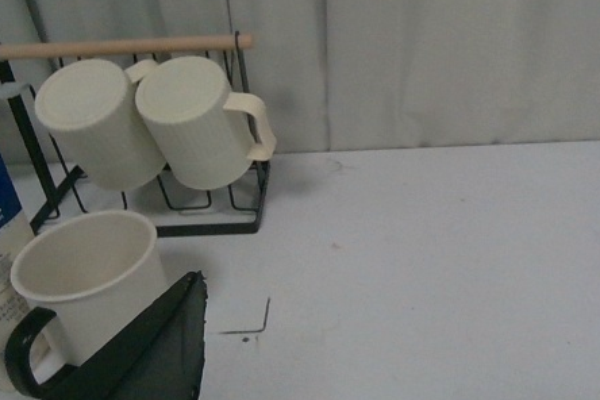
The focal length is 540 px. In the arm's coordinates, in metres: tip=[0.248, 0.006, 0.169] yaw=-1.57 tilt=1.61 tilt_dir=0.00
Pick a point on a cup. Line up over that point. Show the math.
Cup: at (84, 103)
Going straight down, the gripper lands: below the picture
Error right in the picture ≈ -0.229 m
Error up in the picture ≈ 0.316 m
Picture right, in the arm's axes = (cos(yaw), sin(yaw)) = (cos(-1.57), sin(-1.57)) = (0.001, -1.000)
Picture up, in the arm's axes = (-sin(yaw), cos(yaw)) = (1.000, 0.001)
Move = error right × picture right + error up × picture up = -0.229 × (0.001, -1.000) + 0.316 × (1.000, 0.001) = (0.316, 0.229) m
Target = tip + move = (0.248, 0.006) + (0.316, 0.229) = (0.564, 0.235) m
Length of the move = √(0.316² + 0.229²) = 0.390 m
Lined up to begin with (within 0.02 m)? 0.390 ≥ 0.02, so no
